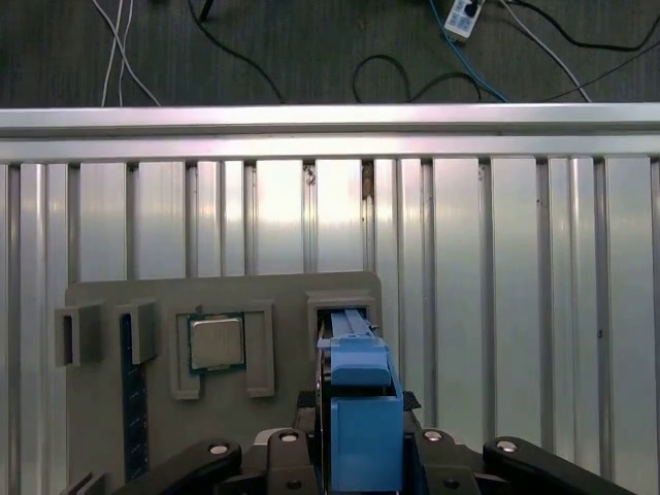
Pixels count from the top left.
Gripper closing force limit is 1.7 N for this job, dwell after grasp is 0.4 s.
[request] What's the distance from my viewpoint to the slatted metal table at (516, 309)?
[reply] Approx. 11.0 inches
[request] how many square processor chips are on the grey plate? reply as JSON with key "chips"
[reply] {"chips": 1}
[request] Estimate the distance from the camera to the small square chip at (216, 343).
[reply] Approx. 10.1 inches
[request] Which sits in front relative to the camera, the spot at (575, 315) or the spot at (371, 367)?
[reply] The spot at (371, 367)
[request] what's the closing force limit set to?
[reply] The closing force limit is 1.7 N.
[request] Not the pixel distance, the real one: how far is the slatted metal table at (516, 309) from the small square chip at (216, 343)?
[reply] Approx. 7.9 inches
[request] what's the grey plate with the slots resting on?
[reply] the ribbed metal table
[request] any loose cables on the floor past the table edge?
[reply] Yes, there are several cables lying on the floor.
